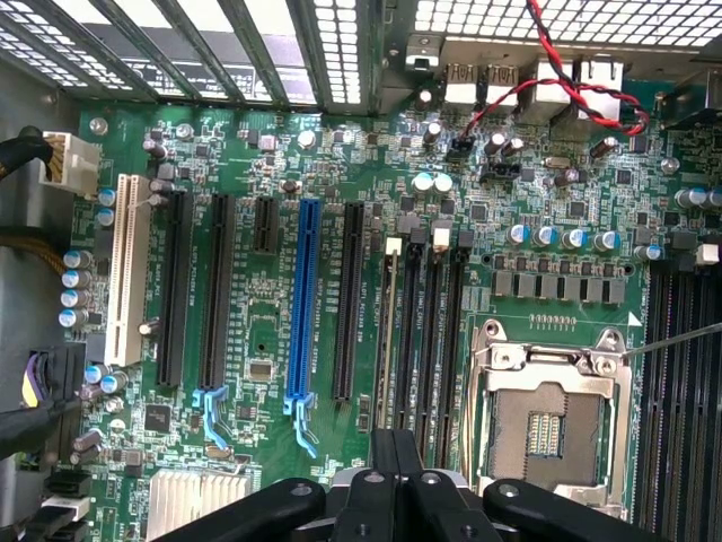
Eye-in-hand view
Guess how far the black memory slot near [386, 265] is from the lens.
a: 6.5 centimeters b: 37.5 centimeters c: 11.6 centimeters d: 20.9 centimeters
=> d
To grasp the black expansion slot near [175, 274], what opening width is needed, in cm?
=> 1.2 centimeters
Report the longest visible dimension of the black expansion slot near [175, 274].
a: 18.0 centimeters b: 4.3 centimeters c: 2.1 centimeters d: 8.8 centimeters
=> d
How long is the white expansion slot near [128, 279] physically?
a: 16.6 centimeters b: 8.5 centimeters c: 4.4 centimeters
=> b
